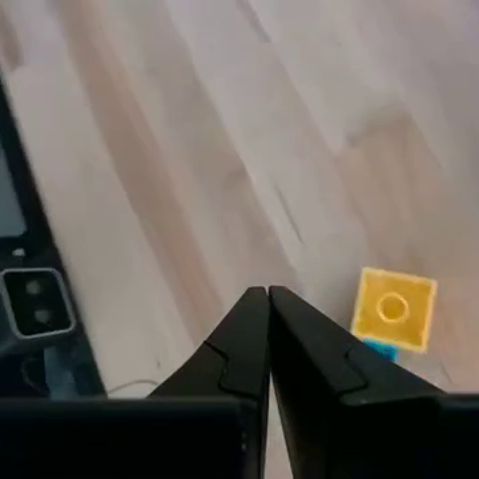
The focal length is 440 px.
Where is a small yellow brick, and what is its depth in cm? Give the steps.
Position in the image: (393, 310)
Endpoints: (357, 303), (430, 316)
Apparent span = √((430 − 357)² + (316 − 303)²) = 74 px
Real span ≈ 3.2 cm
Distance from the camera = focal length × real span ÷ apparent span = 440 × 3.2 ÷ 74 = 19.0 cm
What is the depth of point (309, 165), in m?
0.237
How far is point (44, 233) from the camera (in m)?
0.304
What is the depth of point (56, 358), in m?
0.285
